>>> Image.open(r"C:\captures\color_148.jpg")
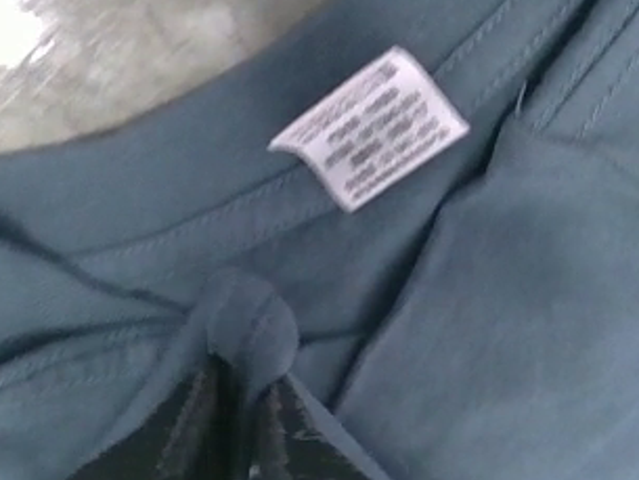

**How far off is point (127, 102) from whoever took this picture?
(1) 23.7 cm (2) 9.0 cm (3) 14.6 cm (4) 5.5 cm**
(3)

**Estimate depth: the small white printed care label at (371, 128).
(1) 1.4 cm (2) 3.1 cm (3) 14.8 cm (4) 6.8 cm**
(3)

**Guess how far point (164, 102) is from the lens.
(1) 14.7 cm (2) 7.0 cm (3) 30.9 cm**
(1)

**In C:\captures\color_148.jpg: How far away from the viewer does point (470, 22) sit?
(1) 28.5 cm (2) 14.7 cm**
(2)

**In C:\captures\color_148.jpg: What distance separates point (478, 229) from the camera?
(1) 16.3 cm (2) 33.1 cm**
(1)

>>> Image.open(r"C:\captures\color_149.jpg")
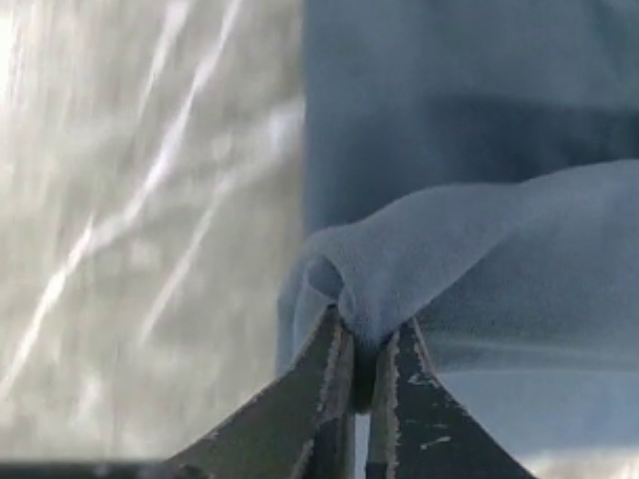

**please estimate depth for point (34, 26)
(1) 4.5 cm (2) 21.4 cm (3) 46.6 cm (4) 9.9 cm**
(2)

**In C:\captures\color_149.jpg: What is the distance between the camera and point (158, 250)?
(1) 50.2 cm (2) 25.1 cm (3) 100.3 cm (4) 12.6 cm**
(2)

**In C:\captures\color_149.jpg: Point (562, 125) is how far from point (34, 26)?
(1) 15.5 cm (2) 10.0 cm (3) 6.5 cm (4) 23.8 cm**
(1)

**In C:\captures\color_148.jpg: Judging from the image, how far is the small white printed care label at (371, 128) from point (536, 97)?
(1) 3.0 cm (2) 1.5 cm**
(1)

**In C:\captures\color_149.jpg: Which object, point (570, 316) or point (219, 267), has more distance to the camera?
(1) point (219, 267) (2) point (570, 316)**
(1)

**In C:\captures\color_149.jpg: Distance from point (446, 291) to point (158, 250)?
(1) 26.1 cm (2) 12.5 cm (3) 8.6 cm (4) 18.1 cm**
(2)

